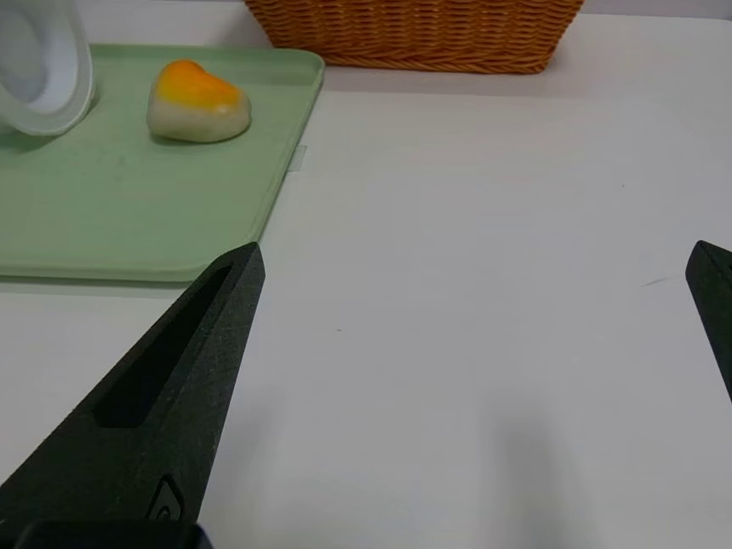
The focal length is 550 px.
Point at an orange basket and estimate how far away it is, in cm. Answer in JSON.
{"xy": [479, 23], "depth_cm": 40.9}
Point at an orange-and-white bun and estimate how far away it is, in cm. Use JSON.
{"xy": [200, 106], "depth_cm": 33.0}
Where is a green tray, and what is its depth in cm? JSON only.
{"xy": [101, 204], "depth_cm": 30.4}
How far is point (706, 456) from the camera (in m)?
0.201
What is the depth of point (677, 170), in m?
0.346
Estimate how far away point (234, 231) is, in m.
0.289
